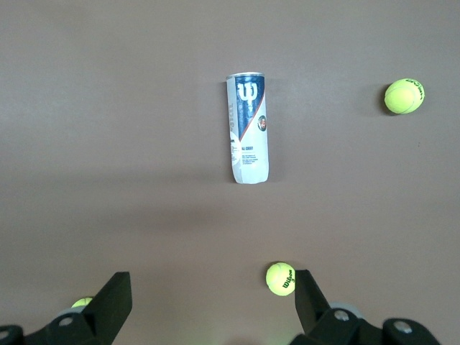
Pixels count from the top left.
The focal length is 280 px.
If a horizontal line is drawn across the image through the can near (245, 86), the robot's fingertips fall below it.
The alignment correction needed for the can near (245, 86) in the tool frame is 4 centimeters right and 18 centimeters up.
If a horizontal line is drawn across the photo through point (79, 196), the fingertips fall below it.
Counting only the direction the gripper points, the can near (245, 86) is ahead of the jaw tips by 37 centimeters.
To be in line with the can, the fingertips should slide 4 centimeters right.
